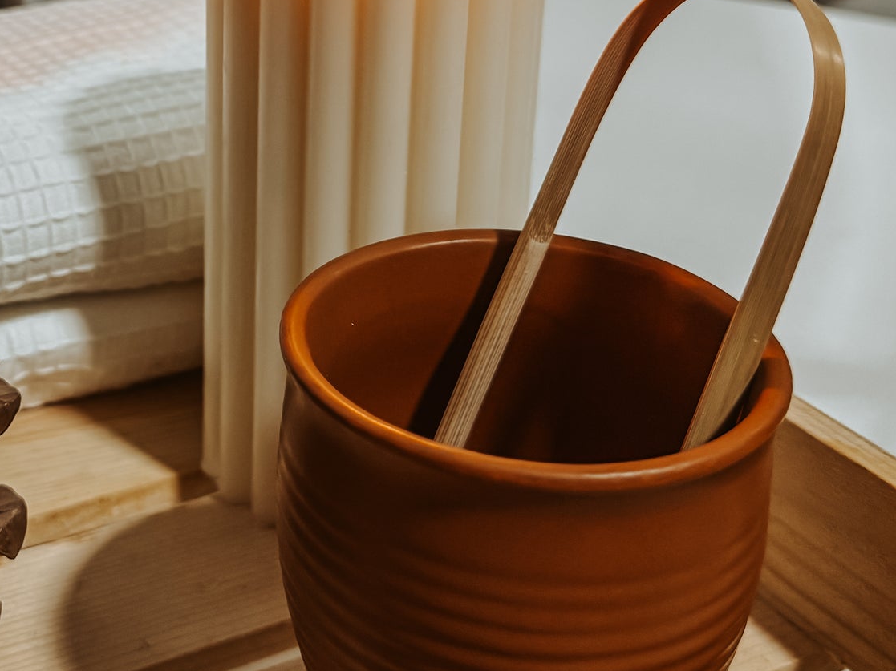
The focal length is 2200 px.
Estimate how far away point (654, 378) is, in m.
0.403
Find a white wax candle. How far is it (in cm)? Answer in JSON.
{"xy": [354, 69], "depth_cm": 43.0}
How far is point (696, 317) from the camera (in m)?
0.394
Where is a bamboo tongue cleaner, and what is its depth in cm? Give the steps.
Location: (772, 248)
Edge pixels: (462, 445), (813, 5)
Span in the image = √((813 − 462)² + (445 − 5)²) = 563 px
True span ≈ 9.4 cm
Distance = focal length × true span / span in the image = 2200 × 9.4 / 563 = 36.7 cm
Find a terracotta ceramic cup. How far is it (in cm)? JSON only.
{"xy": [516, 527], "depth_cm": 34.8}
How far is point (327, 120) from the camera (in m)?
0.433
